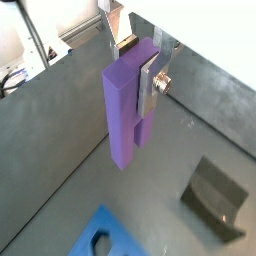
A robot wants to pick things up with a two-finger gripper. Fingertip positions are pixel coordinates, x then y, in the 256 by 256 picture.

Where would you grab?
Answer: [[201, 228], [210, 203]]

